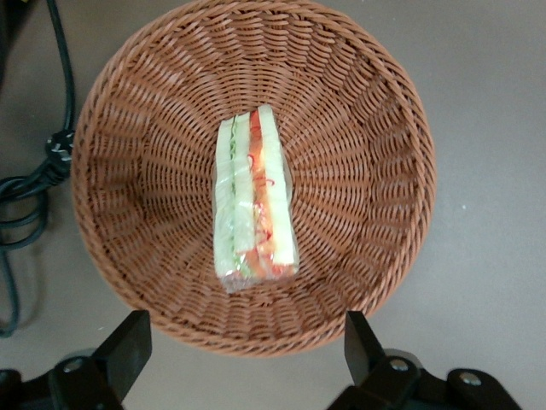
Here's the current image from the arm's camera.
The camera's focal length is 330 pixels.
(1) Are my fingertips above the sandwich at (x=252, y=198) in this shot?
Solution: no
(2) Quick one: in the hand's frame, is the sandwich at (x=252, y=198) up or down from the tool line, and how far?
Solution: 5.0 cm up
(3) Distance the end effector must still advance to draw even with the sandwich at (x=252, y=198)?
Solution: 6.3 cm
